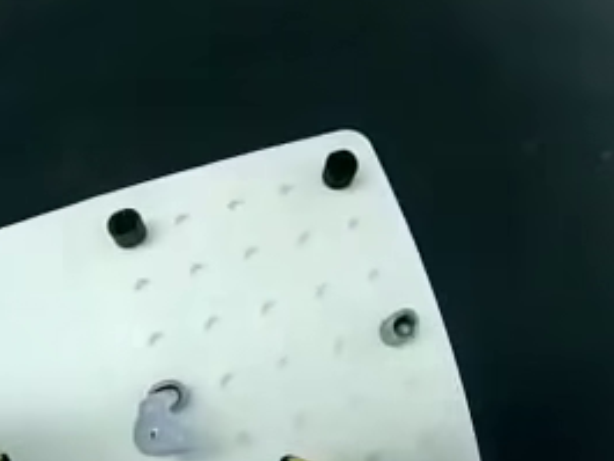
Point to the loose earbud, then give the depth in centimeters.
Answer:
(163,418), 12.0 centimeters

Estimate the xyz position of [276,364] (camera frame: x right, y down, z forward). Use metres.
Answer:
(-0.009, 0.044, 0.159)

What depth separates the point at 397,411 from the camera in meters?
0.159

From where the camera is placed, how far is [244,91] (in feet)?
0.678

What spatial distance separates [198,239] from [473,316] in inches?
4.31

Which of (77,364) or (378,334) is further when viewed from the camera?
(378,334)

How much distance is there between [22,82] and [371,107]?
16.3 centimetres

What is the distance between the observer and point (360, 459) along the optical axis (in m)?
0.151

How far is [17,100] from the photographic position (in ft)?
0.634

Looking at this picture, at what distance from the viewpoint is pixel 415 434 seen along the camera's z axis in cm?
15.7

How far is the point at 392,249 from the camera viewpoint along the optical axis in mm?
181

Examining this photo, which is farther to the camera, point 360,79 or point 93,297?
point 360,79

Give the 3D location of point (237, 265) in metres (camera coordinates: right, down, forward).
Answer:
(-0.024, 0.012, 0.170)

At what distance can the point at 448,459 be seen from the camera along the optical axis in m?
0.155

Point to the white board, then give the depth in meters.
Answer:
(68, 325), 0.152 meters

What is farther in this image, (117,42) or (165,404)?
(117,42)

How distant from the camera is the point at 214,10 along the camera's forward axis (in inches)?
8.87

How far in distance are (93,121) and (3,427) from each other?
13.2 cm

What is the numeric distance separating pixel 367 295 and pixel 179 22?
0.511 feet
